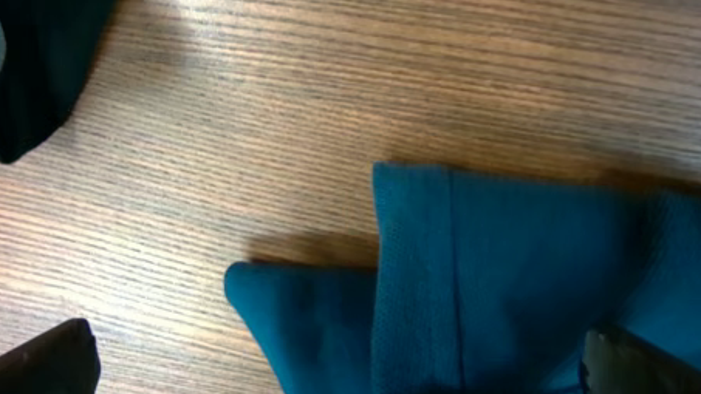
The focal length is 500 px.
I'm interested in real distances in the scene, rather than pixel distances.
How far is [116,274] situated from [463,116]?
13.0cm

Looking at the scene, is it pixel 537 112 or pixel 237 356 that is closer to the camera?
pixel 537 112

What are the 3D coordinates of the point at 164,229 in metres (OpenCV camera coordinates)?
(-0.063, 0.011, 0.170)

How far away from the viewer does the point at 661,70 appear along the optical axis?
14.1 centimetres

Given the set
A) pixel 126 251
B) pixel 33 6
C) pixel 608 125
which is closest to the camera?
pixel 33 6

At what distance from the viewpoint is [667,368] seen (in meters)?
0.07

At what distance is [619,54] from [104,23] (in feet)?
0.49

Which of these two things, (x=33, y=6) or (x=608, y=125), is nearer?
(x=33, y=6)

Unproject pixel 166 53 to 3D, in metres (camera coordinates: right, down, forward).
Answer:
(-0.056, -0.044, 0.149)

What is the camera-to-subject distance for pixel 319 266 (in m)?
0.17

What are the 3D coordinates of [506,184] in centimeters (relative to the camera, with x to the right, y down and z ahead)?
(4.5, -0.4, 14.5)

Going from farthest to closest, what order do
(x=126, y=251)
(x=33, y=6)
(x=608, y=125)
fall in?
1. (x=126, y=251)
2. (x=608, y=125)
3. (x=33, y=6)

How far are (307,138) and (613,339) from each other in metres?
0.10

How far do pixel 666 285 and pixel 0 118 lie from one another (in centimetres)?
18.7

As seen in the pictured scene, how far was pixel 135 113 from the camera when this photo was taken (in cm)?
15.6

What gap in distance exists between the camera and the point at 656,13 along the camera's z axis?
5.37 inches

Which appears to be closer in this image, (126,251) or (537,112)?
(537,112)

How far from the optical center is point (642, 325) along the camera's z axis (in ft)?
0.45

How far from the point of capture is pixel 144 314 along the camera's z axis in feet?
0.60

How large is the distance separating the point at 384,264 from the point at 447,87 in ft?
0.18

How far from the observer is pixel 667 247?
135mm

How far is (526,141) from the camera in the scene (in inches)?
5.95

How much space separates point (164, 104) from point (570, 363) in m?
0.14
